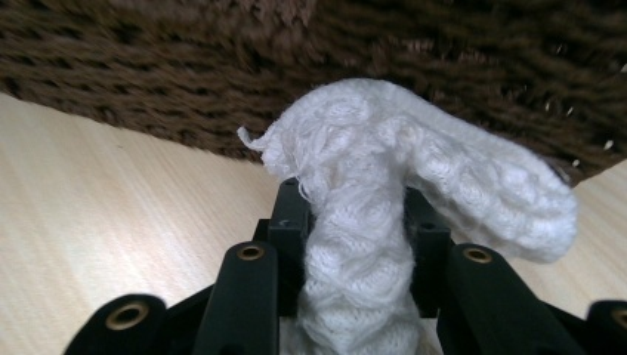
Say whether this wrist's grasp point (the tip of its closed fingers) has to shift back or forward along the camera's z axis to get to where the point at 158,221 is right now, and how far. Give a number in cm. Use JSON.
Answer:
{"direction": "forward", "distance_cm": 1.8}

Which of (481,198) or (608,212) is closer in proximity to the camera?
(481,198)

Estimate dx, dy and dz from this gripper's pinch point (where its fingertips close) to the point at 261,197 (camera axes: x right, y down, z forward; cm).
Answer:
(-3.1, 0.2, 2.5)

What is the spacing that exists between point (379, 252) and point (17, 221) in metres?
0.145

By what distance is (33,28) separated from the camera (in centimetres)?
9.7

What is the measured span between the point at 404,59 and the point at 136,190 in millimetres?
118

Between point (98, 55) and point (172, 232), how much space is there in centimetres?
6.8

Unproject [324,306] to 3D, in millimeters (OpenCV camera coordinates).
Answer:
(2, 28, 68)

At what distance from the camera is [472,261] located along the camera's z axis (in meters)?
0.066

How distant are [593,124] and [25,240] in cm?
19.4

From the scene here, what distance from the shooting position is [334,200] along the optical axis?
2.93 inches

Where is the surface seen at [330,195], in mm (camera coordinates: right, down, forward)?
(4, 4, 76)

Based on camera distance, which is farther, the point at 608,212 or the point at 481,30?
the point at 608,212

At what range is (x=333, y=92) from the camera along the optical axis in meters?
0.074

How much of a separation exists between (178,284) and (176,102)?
0.068 metres

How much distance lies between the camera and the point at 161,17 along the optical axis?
0.266 feet

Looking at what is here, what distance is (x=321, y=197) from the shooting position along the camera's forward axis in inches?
3.15

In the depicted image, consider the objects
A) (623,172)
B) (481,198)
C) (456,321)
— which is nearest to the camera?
(456,321)

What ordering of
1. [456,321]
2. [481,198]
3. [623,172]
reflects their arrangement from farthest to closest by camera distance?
[623,172] > [481,198] > [456,321]

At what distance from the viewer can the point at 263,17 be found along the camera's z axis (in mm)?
75

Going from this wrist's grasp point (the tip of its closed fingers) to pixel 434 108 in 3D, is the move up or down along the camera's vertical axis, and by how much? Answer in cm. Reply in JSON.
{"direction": "up", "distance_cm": 2.3}

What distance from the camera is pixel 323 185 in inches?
3.14

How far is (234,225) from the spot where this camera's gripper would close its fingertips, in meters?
0.047

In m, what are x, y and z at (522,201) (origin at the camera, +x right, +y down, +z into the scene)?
(0.054, 0.006, 0.082)

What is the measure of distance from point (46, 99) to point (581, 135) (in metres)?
0.199

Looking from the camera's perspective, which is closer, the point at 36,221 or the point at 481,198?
the point at 481,198

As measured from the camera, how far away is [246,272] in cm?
6.2
